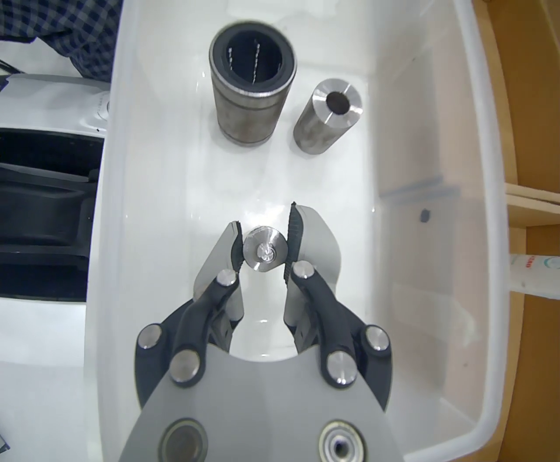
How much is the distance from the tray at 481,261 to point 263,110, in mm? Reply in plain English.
The segment joining the tray at 481,261 and point 263,110 has a length of 156 mm.
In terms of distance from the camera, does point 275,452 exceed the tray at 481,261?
No.
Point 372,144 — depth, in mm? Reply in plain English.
From where the picture was taken, point 372,144 is about 200 mm away.
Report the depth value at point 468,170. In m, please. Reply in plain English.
Looking through the camera, point 468,170 is about 0.115 m away.
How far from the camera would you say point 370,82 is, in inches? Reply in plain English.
Looking through the camera, point 370,82 is about 7.9 in away.
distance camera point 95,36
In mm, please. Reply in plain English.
Point 95,36 sits 296 mm from the camera.
